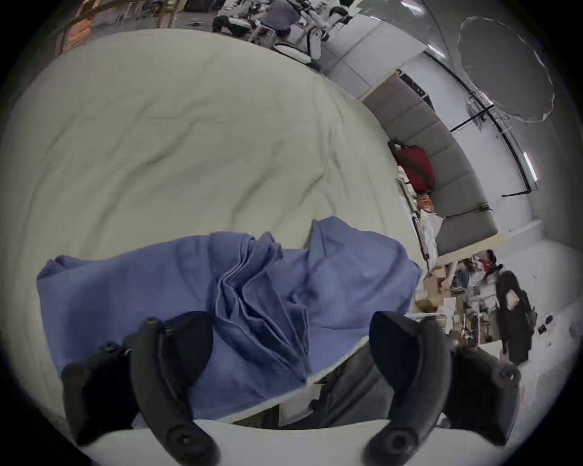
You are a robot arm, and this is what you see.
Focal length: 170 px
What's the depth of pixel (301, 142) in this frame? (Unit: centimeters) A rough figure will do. 28
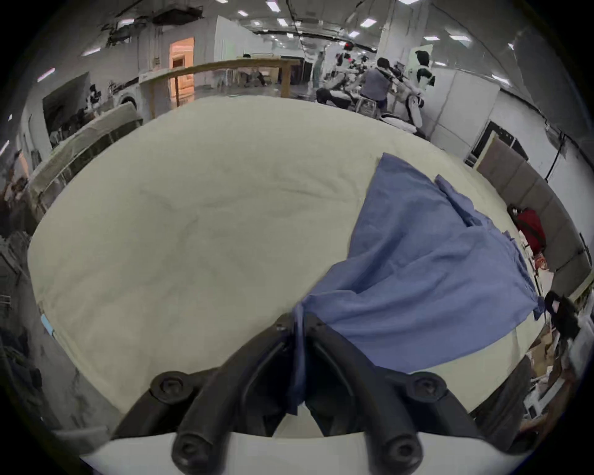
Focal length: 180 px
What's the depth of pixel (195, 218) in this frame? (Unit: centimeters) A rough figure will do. 18
